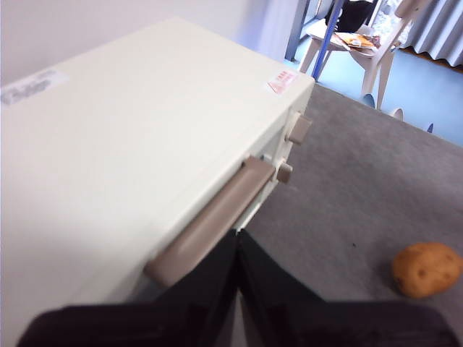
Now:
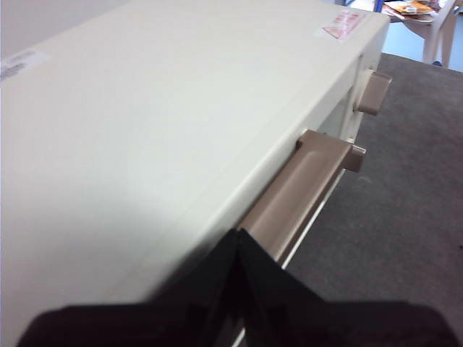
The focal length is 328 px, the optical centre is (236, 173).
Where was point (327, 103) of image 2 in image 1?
[264, 138]
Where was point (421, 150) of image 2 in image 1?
[337, 170]
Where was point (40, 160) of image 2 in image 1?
[73, 160]
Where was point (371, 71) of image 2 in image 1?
[299, 114]
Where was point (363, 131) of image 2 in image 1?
[296, 151]
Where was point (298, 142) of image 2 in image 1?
[243, 162]
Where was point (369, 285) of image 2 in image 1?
[285, 267]
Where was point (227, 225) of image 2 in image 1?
[195, 211]
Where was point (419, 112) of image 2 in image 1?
[341, 140]
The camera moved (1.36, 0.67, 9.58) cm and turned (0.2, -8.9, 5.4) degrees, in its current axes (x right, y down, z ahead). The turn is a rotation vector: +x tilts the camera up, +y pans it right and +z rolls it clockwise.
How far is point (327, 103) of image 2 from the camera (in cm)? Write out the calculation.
Match in image 1: (264, 138)
Lens distortion: small
Without the rotation = (264, 138) rotated by (-0.2, 8.9, -5.4) degrees = (313, 133)
Disparity in y = 133 - 103 = 30 px
Pixels from centre = 133 - 173 = -40 px
Depth = (focal length * move down - pixels from centre * move ahead) / disparity = (328 * 0.67 - (-40) * 9.58) / 30 = (219.76 - (-383.2)) / 30 = 602.96 / 30 = 20.1 cm
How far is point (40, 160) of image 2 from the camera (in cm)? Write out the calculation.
Match in image 1: (73, 160)
Lens distortion: small
Without the rotation = (73, 160) rotated by (-0.2, 8.9, -5.4) degrees = (132, 174)
Disparity in x = 132 - 40 = 92 px
Pixels from centre = 132 - 236 = -104 px
Depth = (focal length * move right - pixels from centre * move ahead) / disparity = (328 * 1.36 - (-104) * 9.58) / 92 = (446.08 - (-996.32)) / 92 = 1442.4 / 92 = 15.7 cm
